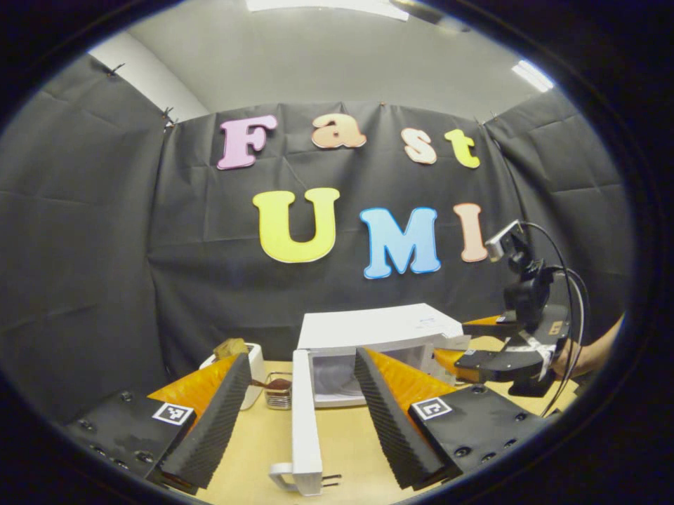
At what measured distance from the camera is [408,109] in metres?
1.035

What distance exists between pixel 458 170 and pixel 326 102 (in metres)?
0.812

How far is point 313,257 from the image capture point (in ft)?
2.756

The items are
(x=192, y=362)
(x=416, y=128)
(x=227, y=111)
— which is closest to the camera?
(x=192, y=362)

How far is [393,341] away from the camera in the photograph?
457mm

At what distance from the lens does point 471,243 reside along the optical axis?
3.089ft

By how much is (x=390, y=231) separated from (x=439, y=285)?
0.344 metres

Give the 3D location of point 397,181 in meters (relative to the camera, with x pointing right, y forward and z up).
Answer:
(0.281, 0.949, 0.362)

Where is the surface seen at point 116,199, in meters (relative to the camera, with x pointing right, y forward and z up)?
(-0.807, 0.506, 0.241)

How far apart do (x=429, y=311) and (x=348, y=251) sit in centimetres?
39.8

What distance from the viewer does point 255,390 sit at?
499 millimetres

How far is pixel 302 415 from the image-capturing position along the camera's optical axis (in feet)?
0.741

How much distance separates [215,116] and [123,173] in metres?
0.597

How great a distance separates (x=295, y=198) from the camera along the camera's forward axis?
877 mm

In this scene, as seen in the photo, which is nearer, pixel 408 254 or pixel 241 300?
pixel 241 300

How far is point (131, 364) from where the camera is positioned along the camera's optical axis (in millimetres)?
453

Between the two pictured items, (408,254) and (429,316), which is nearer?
(429,316)
